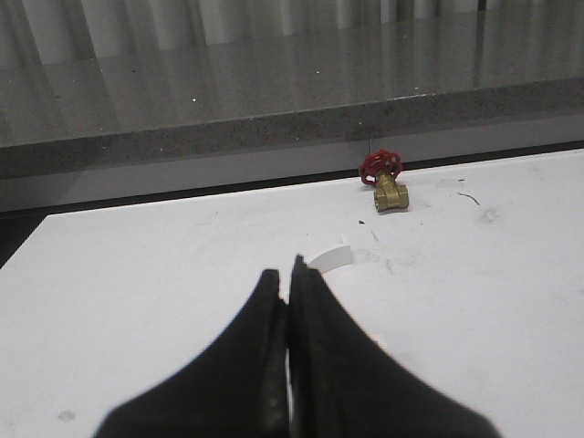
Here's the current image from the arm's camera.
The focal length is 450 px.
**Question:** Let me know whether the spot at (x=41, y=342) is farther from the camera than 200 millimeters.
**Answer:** Yes.

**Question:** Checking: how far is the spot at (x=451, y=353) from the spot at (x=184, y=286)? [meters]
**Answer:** Roughly 0.235 meters.

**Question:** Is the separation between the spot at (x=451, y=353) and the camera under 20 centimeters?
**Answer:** No.

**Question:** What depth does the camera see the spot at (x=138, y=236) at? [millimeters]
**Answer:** About 507 millimeters.

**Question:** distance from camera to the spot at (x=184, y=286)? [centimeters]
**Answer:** I'd estimate 41.4 centimeters.

